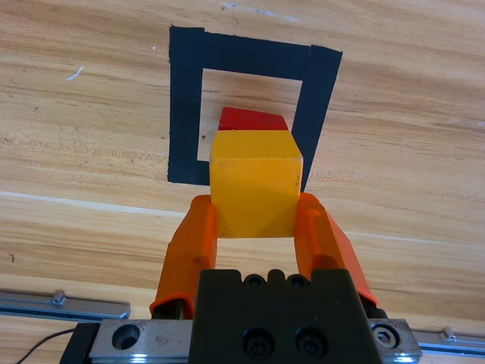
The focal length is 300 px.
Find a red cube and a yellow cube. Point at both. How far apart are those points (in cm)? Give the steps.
Red cube: pixel (253, 118), depth ≈ 18.5 cm
Yellow cube: pixel (255, 185), depth ≈ 13.0 cm
Difference in the image plane ≈ 4.2 cm
Depth difference = 18.5 − 13.0 = 5.5 cm
Distance = √(difference in the image plane² + depth difference²) = √(4.2² + 5.5²) = 6.9 cm
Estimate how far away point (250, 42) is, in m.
0.174
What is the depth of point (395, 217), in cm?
23.5
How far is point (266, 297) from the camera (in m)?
0.075
